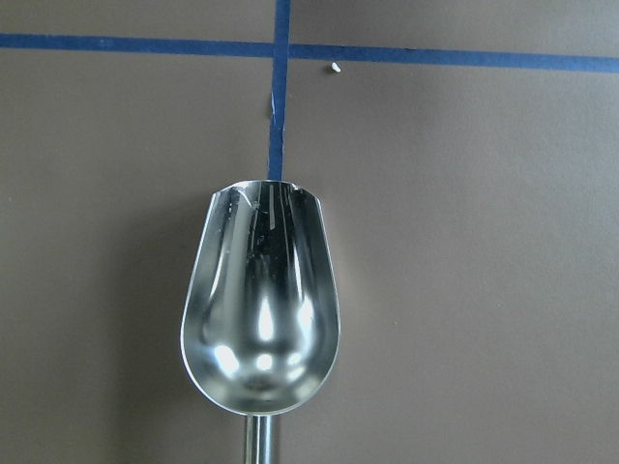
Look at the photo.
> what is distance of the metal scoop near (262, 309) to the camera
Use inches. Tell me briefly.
The metal scoop near (262, 309) sits about 11.3 inches away.
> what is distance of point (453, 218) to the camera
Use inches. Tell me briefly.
Point (453, 218) sits about 12.1 inches away.
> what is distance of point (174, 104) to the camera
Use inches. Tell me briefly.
Point (174, 104) sits about 12.1 inches away.
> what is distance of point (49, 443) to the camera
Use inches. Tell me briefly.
Point (49, 443) sits about 12.5 inches away.
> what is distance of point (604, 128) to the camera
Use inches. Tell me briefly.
Point (604, 128) sits about 12.0 inches away.
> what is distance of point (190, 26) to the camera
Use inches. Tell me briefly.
Point (190, 26) sits about 12.0 inches away.
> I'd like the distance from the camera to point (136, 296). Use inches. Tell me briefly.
Looks like 12.3 inches.
